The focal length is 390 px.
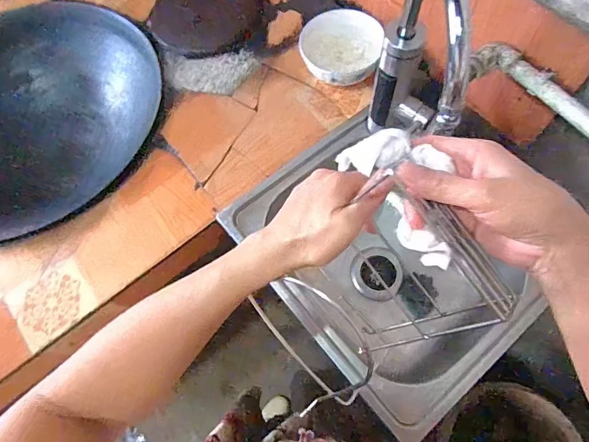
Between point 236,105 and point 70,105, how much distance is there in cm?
46.1

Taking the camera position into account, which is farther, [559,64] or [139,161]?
[139,161]

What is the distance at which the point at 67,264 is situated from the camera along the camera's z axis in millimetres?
668

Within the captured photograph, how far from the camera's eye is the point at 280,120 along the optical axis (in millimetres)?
724

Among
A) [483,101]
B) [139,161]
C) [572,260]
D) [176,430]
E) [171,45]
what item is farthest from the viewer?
[176,430]

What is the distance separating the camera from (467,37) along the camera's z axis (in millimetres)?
334

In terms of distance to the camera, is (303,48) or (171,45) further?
(171,45)

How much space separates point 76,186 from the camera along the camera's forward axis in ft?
2.920

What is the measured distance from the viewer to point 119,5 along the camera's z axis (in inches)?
33.89

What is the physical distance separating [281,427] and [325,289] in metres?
0.289

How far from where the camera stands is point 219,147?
71.8 centimetres

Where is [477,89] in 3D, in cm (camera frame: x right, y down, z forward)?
(31.4, -22.6, 65.1)

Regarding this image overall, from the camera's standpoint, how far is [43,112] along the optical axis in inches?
36.54

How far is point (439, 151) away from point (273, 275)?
0.167m

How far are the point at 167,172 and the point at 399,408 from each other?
53.5 cm

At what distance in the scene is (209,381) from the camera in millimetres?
1290

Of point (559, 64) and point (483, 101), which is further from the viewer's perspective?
point (483, 101)

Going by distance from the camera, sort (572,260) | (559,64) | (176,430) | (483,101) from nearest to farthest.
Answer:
1. (572,260)
2. (559,64)
3. (483,101)
4. (176,430)

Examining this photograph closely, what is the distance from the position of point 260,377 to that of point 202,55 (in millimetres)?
981

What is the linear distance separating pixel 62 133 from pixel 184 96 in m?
0.370

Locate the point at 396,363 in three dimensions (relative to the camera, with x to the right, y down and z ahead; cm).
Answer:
(18.4, 25.5, 68.9)

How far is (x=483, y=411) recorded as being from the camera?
0.798 meters

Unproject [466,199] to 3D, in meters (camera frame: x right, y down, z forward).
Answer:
(0.119, -0.015, 0.264)
